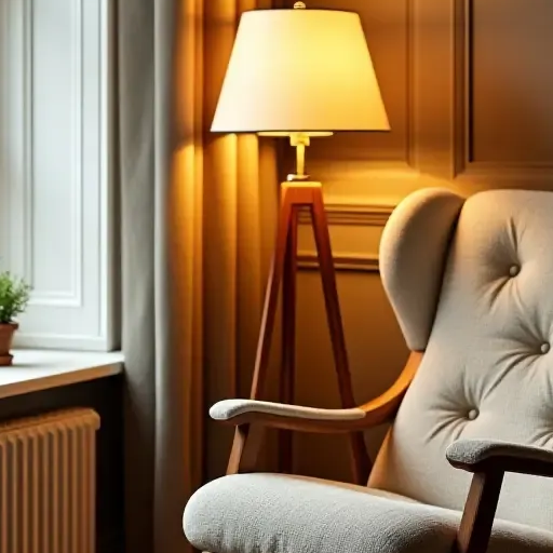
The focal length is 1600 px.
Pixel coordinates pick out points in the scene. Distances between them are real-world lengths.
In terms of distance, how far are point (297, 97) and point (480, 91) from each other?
585 mm

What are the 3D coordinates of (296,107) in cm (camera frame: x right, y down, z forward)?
(4, -35, 331)

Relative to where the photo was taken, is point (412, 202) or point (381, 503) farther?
point (412, 202)

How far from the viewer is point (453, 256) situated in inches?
131

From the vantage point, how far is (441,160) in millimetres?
3765

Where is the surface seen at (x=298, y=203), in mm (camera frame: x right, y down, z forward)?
(48, -159, 3479)

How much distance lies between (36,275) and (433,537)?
1606 millimetres

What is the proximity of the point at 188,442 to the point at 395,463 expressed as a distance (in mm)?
598

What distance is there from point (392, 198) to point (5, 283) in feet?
3.06

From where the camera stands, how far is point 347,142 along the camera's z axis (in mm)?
3908

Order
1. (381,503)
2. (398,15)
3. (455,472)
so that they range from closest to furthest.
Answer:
(381,503) < (455,472) < (398,15)

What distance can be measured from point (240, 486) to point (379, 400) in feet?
1.80

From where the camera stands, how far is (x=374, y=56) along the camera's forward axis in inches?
152

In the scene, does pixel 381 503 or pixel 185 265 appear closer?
pixel 381 503

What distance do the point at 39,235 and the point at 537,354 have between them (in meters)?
1.30

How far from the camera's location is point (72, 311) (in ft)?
12.4

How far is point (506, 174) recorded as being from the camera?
3676 millimetres

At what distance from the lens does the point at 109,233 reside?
147 inches

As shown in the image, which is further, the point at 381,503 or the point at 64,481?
the point at 64,481

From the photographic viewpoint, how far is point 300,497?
271 cm

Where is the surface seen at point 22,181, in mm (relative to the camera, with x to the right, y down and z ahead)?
(-605, -225, 3835)

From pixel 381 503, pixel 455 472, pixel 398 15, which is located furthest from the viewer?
pixel 398 15

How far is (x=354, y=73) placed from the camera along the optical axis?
3.41 meters
